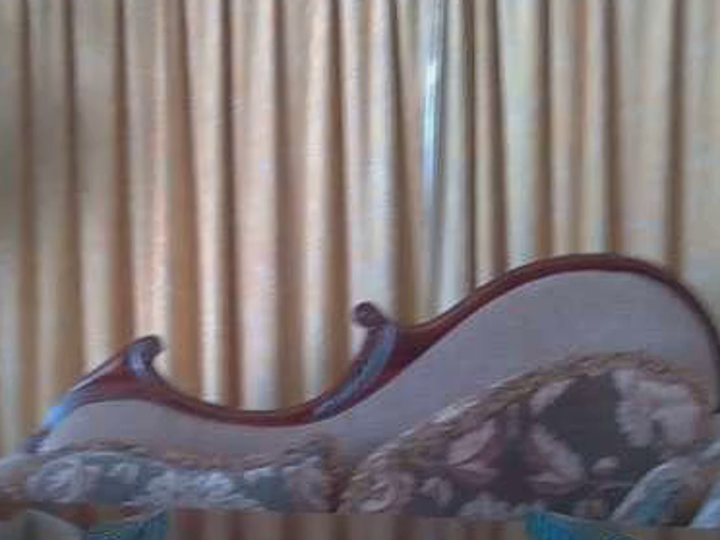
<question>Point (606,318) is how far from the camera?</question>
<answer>Approximately 169 centimetres.</answer>
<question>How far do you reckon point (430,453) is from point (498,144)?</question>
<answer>Approximately 114 centimetres.</answer>
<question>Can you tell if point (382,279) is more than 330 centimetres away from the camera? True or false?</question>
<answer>False.</answer>
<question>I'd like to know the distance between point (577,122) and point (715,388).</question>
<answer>Approximately 94 centimetres.</answer>
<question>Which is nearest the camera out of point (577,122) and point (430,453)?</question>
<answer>Point (430,453).</answer>
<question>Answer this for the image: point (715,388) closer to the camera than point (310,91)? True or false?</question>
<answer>True.</answer>
